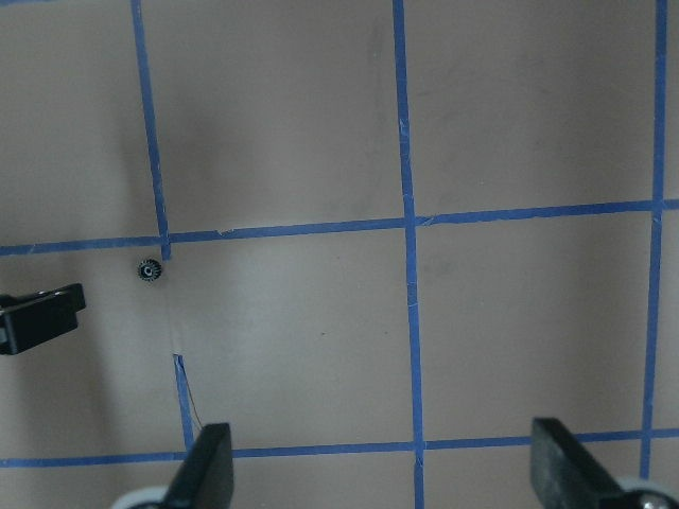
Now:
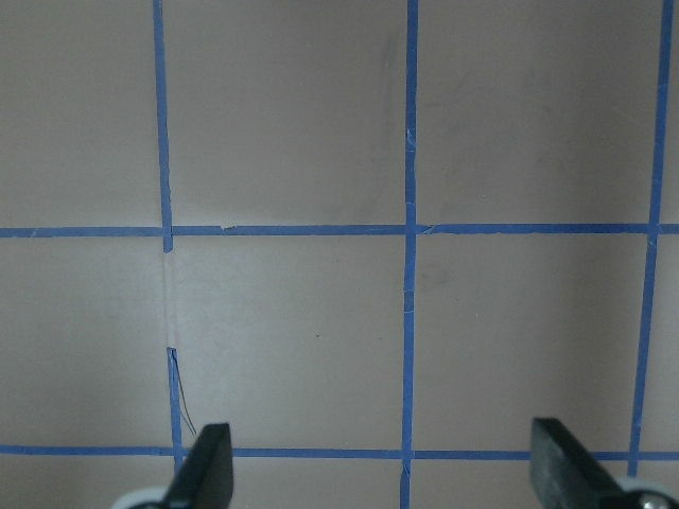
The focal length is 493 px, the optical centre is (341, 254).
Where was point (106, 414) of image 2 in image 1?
[118, 423]
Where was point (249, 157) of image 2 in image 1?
[241, 159]
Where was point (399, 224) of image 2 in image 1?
[397, 217]
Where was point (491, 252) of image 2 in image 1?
[493, 240]
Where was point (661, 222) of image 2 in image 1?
[665, 197]
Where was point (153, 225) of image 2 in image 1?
[150, 234]
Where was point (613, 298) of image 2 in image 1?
[619, 278]
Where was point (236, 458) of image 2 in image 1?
[249, 459]
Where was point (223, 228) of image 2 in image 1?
[220, 232]
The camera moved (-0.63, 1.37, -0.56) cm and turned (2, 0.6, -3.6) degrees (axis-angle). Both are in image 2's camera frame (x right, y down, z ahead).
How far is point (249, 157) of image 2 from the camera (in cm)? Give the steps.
Match in image 1: (241, 159)
Lens distortion: small
Corrected for the turn = (241, 159) rotated by (-2, -0.6, 3.6) degrees = (242, 170)
Disparity in y = 170 - 157 = 13 px
Pixels from centre = 170 - 254 = -84 px
Depth = (focal length · move down - pixels from centre · move ahead) / disparity = (493 · 1.37 - (-84) · (-0.56)) / 13 = (675.41 - 47.04) / 13 = 628.37 / 13 = 48.3 cm
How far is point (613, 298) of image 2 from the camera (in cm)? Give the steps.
Match in image 1: (619, 278)
Lens distortion: small
Corrected for the turn = (619, 278) rotated by (-2, -0.6, 3.6) degrees = (610, 312)
Disparity in y = 312 - 298 = 14 px
Pixels from centre = 312 - 254 = 58 px
Depth = (focal length · move down - pixels from centre · move ahead) / disparity = (493 · 1.37 - 58 · (-0.56)) / 14 = (675.41 - (-32.48)) / 14 = 707.89 / 14 = 50.6 cm
